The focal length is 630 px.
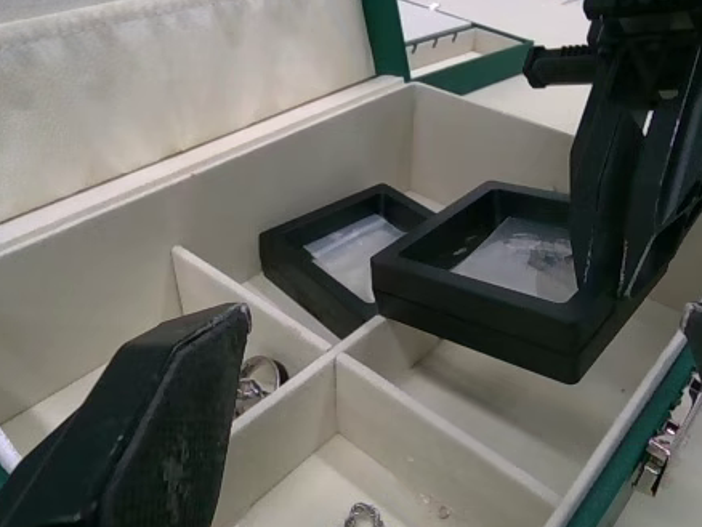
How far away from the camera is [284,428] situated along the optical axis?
0.591 feet

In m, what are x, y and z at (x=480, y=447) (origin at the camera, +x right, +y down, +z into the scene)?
(0.032, 0.046, 0.154)

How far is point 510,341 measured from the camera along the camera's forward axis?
16.5 cm

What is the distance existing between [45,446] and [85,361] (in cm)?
16.9

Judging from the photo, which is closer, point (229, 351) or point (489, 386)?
point (229, 351)

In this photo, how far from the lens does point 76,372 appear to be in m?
0.22

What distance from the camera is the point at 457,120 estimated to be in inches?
11.16

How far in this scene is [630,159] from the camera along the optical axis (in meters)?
0.16

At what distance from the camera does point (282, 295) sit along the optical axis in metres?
0.26

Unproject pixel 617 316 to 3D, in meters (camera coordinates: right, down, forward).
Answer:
(0.068, 0.014, 0.155)

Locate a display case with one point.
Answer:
(502, 273)

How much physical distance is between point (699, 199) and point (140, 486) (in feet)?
0.45

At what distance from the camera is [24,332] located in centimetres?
20.5

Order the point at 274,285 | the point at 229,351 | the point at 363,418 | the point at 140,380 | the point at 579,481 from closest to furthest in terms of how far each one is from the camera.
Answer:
1. the point at 140,380
2. the point at 229,351
3. the point at 579,481
4. the point at 363,418
5. the point at 274,285

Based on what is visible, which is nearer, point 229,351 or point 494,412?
point 229,351

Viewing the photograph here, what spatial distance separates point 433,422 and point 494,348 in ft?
0.09

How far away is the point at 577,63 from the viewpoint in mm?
191

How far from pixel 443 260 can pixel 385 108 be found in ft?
0.35
